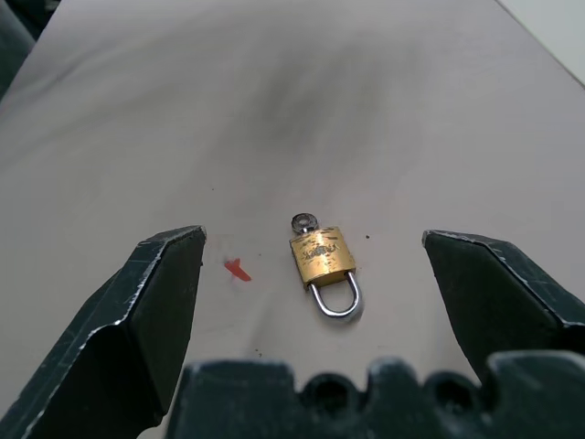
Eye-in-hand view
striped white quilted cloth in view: False
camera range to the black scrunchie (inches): No black scrunchie in this image
can see the padlock: True
depth of the point at (376,129) (inches): 8.1
